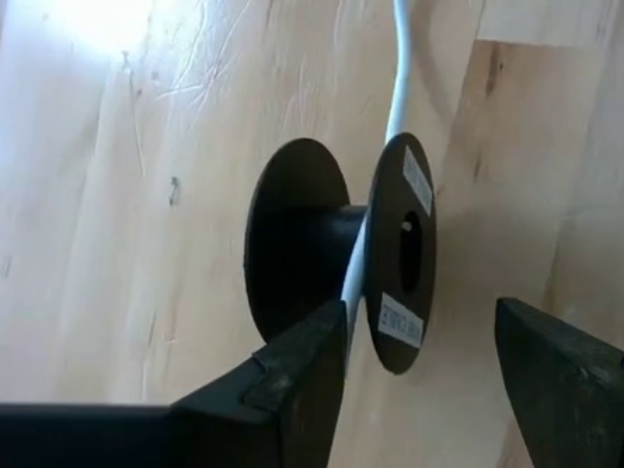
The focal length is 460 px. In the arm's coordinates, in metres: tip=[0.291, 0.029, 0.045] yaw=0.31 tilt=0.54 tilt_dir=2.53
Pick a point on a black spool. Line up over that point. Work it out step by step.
Black spool: pixel (400, 252)
Where the gripper would land: (456, 307)
Offset right in the image ~ -0.007 m
Offset up in the image ~ 0.017 m
Image right, in the arm's axes = (cos(yaw), sin(yaw)) = (cos(0.31), sin(0.31)) = (0.952, 0.305)
Image up, in the arm's axes = (-sin(yaw), cos(yaw)) = (-0.305, 0.952)
Move = offset right * image right + offset up * image up = -0.007 * (0.952, 0.305) + 0.017 * (-0.305, 0.952) = (-0.012, 0.014) m
Target = tip + move = (0.291, 0.029) + (-0.012, 0.014) = (0.279, 0.043) m
Distance to move = sqrt((-0.012)**2 + 0.014**2) = 0.018 m
Lined up already (within 0.02 m)? 0.018 < 0.02, so yes
